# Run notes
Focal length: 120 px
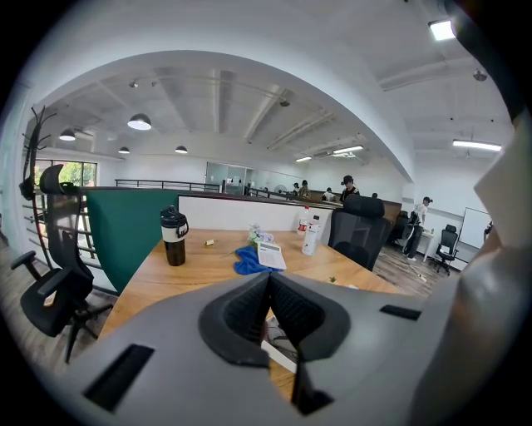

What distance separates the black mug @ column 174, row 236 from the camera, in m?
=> 0.4
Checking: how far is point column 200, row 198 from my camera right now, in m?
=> 0.7
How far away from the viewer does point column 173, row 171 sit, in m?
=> 4.8
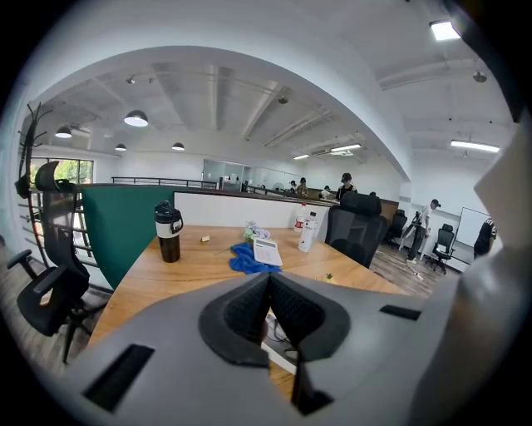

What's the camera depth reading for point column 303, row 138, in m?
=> 4.5
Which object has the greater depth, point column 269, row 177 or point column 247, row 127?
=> point column 269, row 177
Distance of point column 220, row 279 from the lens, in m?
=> 0.4
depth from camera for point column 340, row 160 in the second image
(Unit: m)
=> 4.7
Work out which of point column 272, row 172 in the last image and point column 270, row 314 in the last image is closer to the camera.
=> point column 270, row 314 in the last image
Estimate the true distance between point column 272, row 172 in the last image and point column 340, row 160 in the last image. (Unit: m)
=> 3.2
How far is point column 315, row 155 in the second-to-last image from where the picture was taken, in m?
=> 5.0
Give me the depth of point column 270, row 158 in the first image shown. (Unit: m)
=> 5.9
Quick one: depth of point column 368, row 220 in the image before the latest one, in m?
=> 0.9
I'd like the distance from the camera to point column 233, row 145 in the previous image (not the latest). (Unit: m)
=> 5.3
